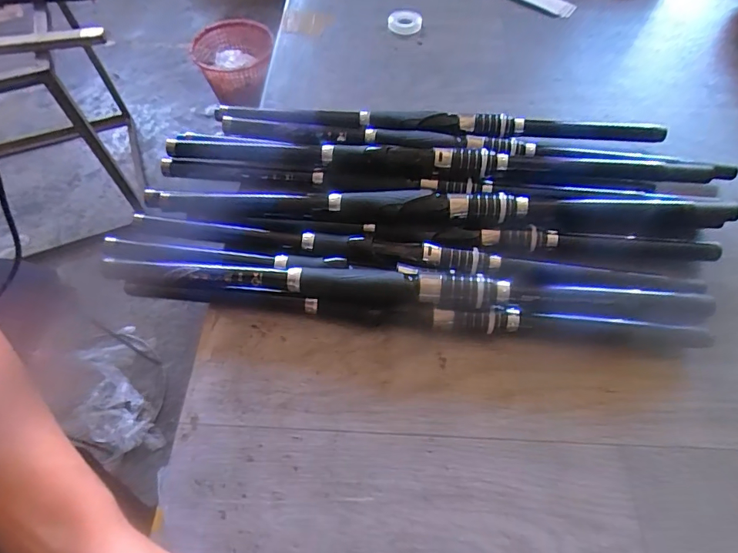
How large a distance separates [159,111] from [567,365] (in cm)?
168.3

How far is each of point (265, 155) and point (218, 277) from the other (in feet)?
0.529

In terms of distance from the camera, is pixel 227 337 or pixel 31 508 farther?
pixel 227 337

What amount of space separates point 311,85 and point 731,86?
539 mm

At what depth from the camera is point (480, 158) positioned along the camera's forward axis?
0.454 metres

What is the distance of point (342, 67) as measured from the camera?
615 millimetres

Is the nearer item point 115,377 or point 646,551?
point 646,551

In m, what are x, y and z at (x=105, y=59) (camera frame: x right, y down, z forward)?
(-1.014, -0.836, 1.740)

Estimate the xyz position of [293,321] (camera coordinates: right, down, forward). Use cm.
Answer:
(-7.0, 4.2, 41.9)

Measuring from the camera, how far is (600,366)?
395mm

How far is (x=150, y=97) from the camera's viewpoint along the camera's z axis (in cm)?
167.2

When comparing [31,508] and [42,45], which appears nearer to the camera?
[31,508]

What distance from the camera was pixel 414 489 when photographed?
350 millimetres

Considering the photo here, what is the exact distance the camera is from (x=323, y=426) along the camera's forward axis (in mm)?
372

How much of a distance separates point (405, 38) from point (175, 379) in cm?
98.0

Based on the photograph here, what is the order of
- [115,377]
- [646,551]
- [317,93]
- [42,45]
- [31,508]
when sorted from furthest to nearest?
1. [115,377]
2. [42,45]
3. [317,93]
4. [646,551]
5. [31,508]

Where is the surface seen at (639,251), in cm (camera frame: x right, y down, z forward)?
(26.2, -2.4, 43.6)

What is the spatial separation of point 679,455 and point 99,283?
1.408 meters

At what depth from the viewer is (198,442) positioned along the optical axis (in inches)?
14.34

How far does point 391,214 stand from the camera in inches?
17.12

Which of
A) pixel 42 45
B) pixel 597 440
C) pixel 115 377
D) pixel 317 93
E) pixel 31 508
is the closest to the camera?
pixel 31 508

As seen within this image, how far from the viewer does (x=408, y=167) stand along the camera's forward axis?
0.466 meters

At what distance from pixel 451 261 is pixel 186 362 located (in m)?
0.986
